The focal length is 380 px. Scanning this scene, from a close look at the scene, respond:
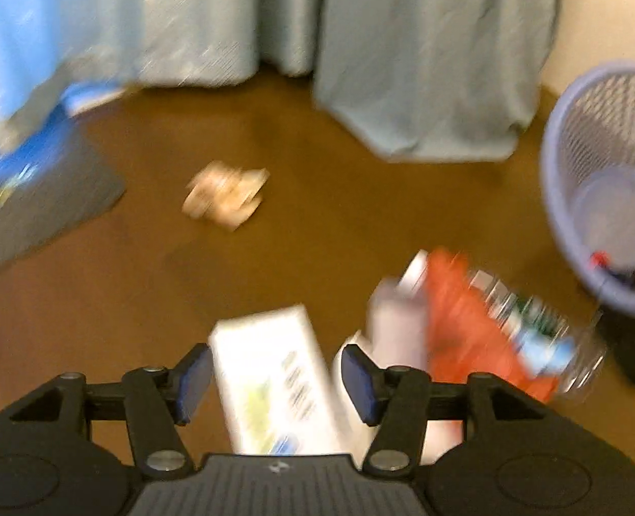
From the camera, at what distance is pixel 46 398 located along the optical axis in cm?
7.1

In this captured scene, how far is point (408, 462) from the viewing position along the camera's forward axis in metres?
0.06

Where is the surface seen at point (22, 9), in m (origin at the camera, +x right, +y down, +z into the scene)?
(-0.420, -0.375, 0.336)

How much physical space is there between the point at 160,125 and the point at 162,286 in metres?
0.30

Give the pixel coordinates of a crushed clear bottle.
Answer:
(538, 338)

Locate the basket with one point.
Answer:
(620,180)

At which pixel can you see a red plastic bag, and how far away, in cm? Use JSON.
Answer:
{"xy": [467, 323], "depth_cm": 23.6}

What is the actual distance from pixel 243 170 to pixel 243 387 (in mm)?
281

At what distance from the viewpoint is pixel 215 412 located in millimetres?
255

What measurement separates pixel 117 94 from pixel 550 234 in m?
0.72

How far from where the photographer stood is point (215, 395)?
264 millimetres

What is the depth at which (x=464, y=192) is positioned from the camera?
47.4 cm

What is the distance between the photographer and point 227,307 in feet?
1.05

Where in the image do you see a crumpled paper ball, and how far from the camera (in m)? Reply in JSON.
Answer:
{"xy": [225, 195], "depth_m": 0.373}

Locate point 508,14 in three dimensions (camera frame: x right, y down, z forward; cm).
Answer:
(25.8, -31.5, 37.3)

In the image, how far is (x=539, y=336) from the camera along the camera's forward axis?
11.51 inches

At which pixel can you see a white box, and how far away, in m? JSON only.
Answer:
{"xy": [273, 374], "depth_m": 0.260}

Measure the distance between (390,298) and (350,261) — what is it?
0.06 metres

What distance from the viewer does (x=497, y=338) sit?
0.743 ft

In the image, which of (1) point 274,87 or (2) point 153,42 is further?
(1) point 274,87

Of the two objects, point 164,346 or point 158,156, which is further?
point 158,156

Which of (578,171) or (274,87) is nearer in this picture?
(578,171)
